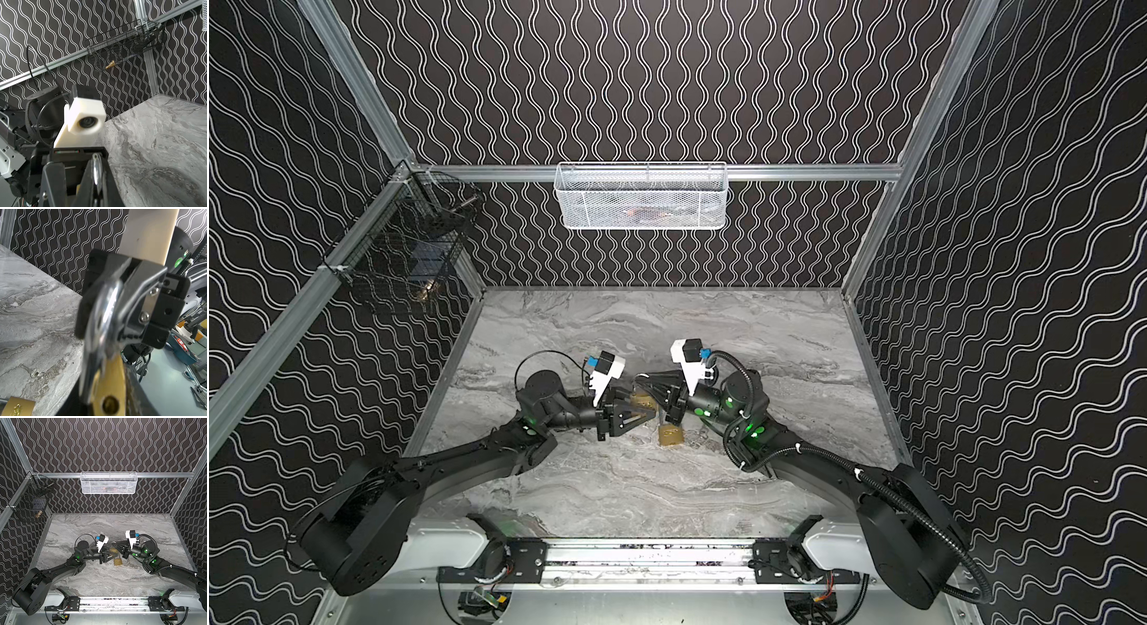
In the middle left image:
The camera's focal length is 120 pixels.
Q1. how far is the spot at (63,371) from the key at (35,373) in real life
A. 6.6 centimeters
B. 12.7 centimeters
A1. A.

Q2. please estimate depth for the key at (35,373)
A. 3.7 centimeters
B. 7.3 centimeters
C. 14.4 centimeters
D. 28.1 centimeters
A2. D.

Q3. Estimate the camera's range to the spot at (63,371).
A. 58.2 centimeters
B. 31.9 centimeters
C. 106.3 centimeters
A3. B.

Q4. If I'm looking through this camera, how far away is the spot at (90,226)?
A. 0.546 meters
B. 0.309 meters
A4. A.

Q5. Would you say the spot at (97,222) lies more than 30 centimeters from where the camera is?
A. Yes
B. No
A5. A.

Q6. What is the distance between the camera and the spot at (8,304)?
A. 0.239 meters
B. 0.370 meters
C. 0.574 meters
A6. B.

